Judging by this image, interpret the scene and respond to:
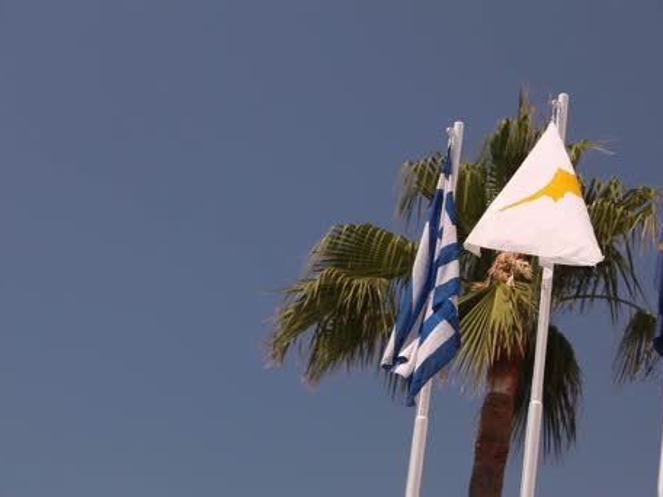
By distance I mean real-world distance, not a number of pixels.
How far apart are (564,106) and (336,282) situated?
10.2 ft

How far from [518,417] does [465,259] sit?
1.86 meters

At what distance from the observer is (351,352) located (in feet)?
57.7

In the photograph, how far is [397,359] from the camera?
54.7ft

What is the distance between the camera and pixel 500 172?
18.1 meters

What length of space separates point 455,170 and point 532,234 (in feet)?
6.83

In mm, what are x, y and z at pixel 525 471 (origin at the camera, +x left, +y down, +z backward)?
(-1955, 2248, -16358)

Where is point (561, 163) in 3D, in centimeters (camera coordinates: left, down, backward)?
(-230, -85, -1622)

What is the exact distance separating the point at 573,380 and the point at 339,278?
9.22 ft

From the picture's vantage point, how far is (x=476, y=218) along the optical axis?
18262mm

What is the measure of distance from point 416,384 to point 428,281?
108cm

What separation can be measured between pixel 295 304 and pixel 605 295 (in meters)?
3.31

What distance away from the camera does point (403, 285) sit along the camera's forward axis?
59.2 feet

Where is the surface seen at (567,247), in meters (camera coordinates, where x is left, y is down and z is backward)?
(-2.25, -0.01, -15.44)

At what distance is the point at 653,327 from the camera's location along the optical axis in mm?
17087

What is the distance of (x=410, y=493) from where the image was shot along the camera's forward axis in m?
17.9

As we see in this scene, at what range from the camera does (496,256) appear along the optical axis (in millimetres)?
17795

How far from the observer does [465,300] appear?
17.4 metres
